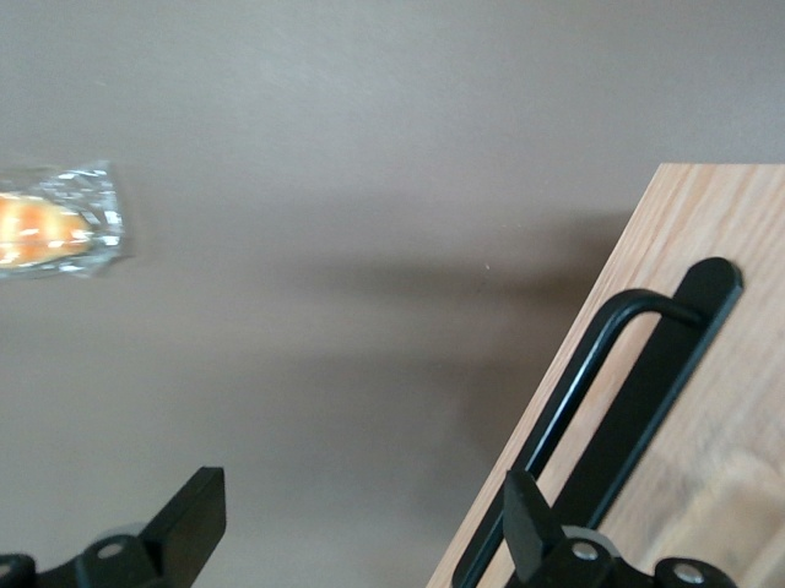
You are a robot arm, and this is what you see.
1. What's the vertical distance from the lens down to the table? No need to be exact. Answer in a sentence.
It's 420 mm up.
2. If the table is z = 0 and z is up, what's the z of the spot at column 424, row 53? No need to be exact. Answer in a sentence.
Its height is 0 mm.
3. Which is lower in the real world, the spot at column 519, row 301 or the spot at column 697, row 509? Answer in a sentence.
It's the spot at column 519, row 301.
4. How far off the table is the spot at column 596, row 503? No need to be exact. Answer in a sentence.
Its height is 259 mm.
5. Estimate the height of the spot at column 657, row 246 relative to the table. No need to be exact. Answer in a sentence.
It's 196 mm up.
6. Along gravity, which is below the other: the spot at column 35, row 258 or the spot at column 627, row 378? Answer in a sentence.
The spot at column 35, row 258 is lower.
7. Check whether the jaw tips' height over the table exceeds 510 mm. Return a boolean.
False
